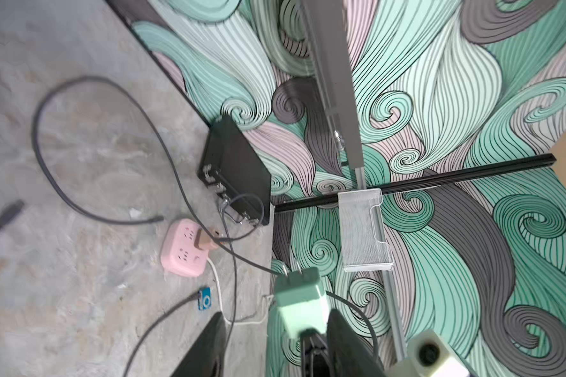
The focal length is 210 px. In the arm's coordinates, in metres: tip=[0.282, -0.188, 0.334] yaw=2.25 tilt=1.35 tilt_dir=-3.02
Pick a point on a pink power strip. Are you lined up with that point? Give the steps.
Pink power strip: pixel (183, 248)
Where the gripper would land, going straight down: left of the picture
Offset right in the picture ~ 0.213 m
Offset up in the picture ~ 0.119 m
Picture right, in the arm's axes = (cos(yaw), sin(yaw)) = (cos(2.25), sin(2.25)) = (-0.628, 0.778)
Picture up, in the arm's axes = (-sin(yaw), cos(yaw)) = (-0.778, -0.628)
Move = offset right * picture right + offset up * picture up = 0.213 * (-0.628, 0.778) + 0.119 * (-0.778, -0.628) = (-0.226, 0.091) m
New position = tip + move = (0.282, -0.188) + (-0.226, 0.091) = (0.056, -0.097) m
Distance to move = sqrt((-0.226)**2 + 0.091**2) = 0.244 m
Lined up (within 0.02 m)? 0.244 >= 0.02, so no
